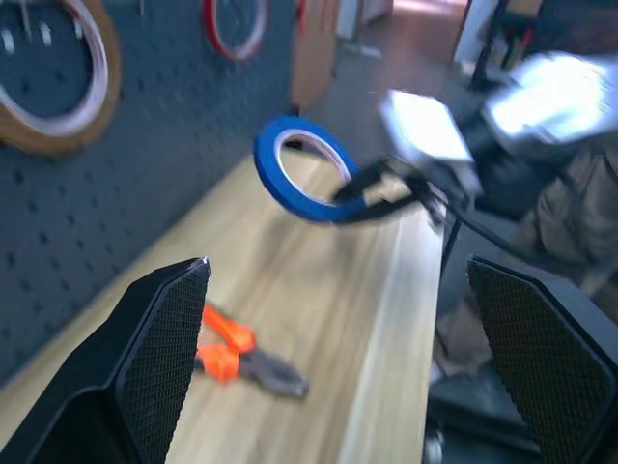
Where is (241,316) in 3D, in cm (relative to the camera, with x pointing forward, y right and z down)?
(33.7, -5.9, 7.4)

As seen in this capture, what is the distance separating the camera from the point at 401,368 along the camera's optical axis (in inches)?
12.54

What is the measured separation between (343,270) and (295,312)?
0.254ft

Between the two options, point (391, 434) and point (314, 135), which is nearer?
point (391, 434)

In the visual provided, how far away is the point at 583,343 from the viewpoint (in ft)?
0.208

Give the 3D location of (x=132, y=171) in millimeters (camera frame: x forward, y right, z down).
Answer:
(327, -152, -53)

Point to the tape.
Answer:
(298, 180)

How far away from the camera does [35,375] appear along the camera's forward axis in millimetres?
272

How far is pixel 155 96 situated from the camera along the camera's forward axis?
0.324 metres

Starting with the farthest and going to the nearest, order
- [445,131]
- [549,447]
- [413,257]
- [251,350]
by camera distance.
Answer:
[413,257]
[251,350]
[445,131]
[549,447]

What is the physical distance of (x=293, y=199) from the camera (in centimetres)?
30.7

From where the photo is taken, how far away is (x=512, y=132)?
0.251 meters

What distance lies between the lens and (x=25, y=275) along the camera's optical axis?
0.836ft

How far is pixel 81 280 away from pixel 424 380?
0.955ft

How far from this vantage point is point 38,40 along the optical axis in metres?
0.212

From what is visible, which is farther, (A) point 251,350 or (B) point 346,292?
(B) point 346,292

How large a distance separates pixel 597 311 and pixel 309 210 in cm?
25.0

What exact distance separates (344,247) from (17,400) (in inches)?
12.09
